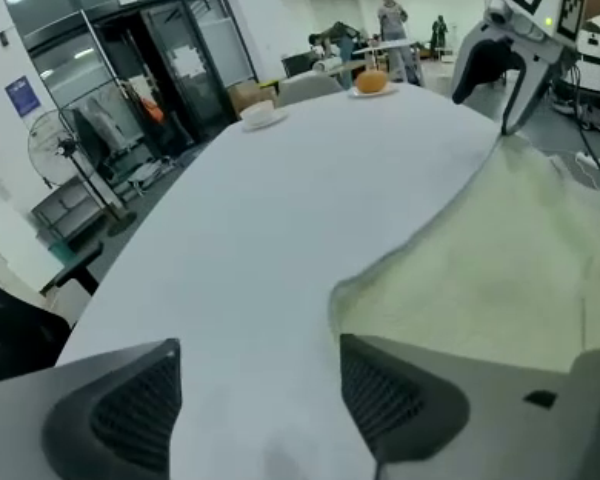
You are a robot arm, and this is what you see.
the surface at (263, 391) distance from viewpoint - 158 mm
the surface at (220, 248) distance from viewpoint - 288 mm
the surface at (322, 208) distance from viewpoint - 297 mm
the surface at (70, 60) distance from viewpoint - 1547 mm
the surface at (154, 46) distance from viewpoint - 2382 mm
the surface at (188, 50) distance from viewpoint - 2806 mm
